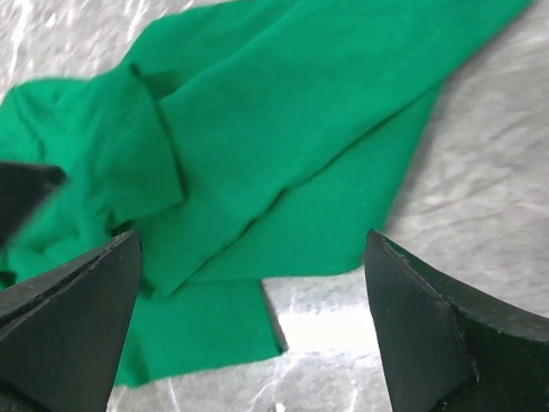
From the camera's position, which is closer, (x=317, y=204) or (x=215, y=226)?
(x=317, y=204)

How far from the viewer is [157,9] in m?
0.336

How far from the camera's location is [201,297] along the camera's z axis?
0.320 metres

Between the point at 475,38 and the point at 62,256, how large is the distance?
0.339m

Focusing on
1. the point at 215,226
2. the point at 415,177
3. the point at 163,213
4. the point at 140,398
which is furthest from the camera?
the point at 140,398

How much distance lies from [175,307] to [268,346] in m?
0.082

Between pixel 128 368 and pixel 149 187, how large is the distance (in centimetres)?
14.6

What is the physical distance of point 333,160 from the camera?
256 mm

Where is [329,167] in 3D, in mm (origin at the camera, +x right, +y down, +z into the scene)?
(32, -23, 257)

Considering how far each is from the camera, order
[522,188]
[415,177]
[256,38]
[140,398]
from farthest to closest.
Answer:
[140,398]
[256,38]
[415,177]
[522,188]

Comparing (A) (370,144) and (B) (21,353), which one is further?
(A) (370,144)

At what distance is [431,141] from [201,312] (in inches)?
7.70

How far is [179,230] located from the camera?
0.314 metres

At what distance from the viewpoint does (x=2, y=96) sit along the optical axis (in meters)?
0.427

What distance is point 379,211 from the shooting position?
0.805 feet

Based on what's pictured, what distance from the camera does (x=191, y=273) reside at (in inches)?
12.38

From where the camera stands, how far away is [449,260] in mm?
247

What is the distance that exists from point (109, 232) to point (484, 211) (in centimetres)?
25.6

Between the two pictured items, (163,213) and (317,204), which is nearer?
(317,204)

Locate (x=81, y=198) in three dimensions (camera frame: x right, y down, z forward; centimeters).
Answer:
(-15.1, -0.6, 34.2)

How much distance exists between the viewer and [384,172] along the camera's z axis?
243 mm

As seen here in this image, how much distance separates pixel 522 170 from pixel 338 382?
0.537 ft

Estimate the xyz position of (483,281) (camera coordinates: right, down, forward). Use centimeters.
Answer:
(11.3, 4.1, 24.0)
